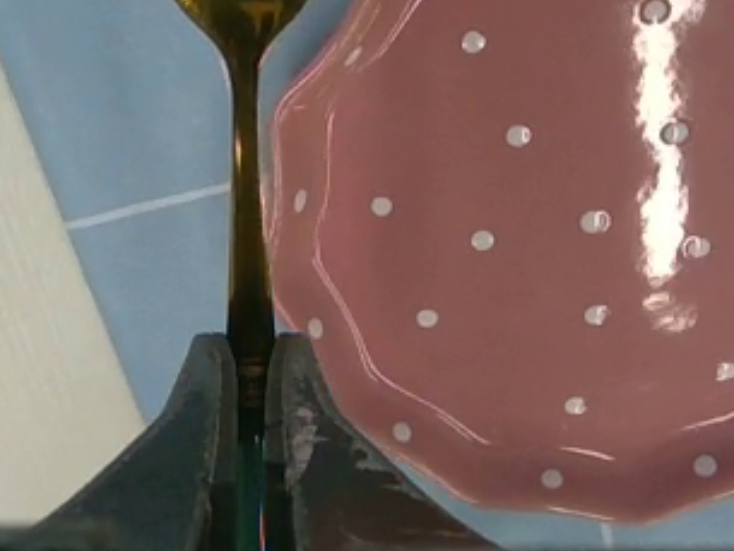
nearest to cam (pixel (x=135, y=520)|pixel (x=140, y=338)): pixel (x=135, y=520)
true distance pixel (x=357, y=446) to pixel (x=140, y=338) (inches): 8.6
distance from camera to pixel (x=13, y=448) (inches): 13.0
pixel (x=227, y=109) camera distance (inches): 10.6
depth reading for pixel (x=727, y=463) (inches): 11.9
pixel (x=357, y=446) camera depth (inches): 3.9
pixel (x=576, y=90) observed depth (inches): 10.1
